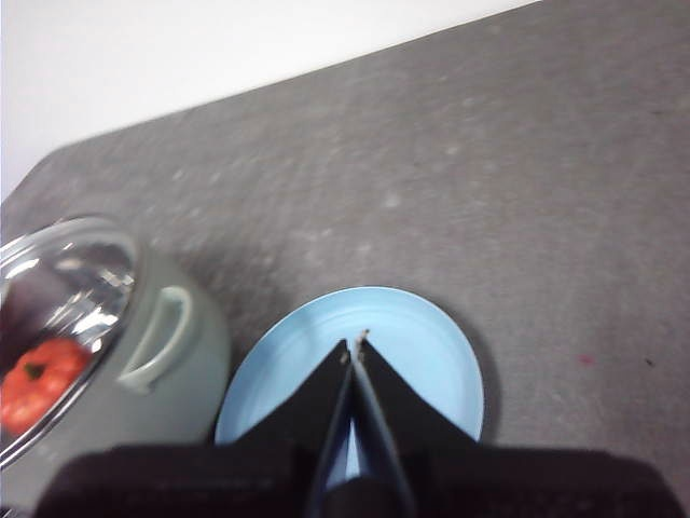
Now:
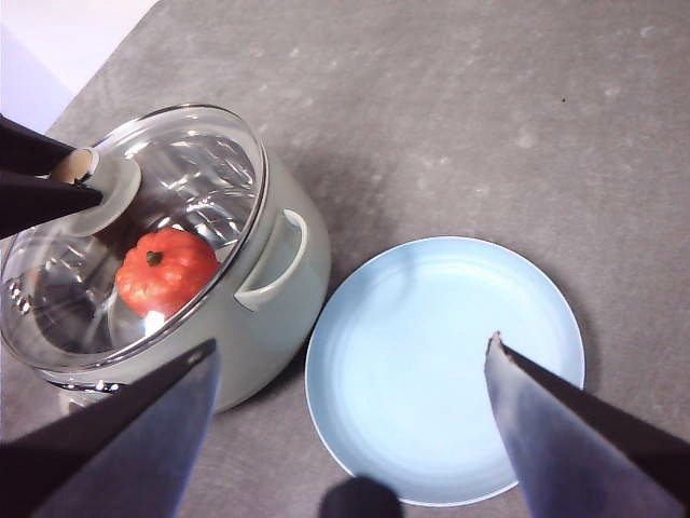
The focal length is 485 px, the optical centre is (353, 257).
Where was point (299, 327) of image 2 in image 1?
[204, 413]
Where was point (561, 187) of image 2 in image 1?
[429, 230]
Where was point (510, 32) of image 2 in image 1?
[363, 124]
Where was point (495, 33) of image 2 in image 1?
[351, 127]
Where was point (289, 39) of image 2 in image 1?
[171, 165]
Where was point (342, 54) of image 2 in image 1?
[222, 167]
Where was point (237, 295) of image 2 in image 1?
[121, 378]
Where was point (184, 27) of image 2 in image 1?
[68, 175]
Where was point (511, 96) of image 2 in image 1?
[373, 170]
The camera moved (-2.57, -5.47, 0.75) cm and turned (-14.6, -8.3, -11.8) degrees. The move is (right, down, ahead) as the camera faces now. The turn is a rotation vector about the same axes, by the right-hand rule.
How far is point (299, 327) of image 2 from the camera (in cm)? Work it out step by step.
Match in image 1: (204, 413)
Lens distortion: small
Without the rotation = (204, 413) rotated by (14.6, 8.3, 11.8) degrees = (268, 258)
Shift in y = 258 - 327 = -69 px
Pixels from centre = 258 - 257 = 1 px
Depth = (focal length * move down - pixels from centre * move ahead) / shift = (485 * (-5.47) - 1 * 0.75) / (-69) = (-2652.95 - 0.75) / (-69) = -2653.7 / (-69) = 38.5 cm
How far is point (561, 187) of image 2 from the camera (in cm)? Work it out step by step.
Match in image 1: (429, 230)
Lens distortion: small
Without the rotation = (429, 230) rotated by (14.6, 8.3, 11.8) degrees = (526, 124)
Shift in y = 124 - 187 = -63 px
Pixels from centre = 124 - 257 = -133 px
Depth = (focal length * move down - pixels from centre * move ahead) / shift = (485 * (-5.47) - (-133) * 0.75) / (-63) = (-2652.95 - (-99.75)) / (-63) = -2553.2 / (-63) = 40.5 cm
